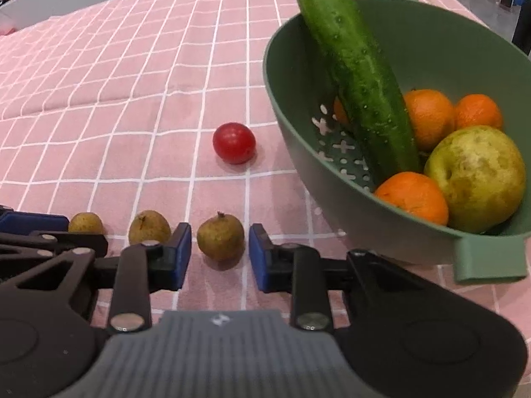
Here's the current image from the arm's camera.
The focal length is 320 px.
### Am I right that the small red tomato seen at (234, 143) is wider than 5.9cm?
no

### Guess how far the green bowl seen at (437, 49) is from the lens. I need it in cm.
19.7

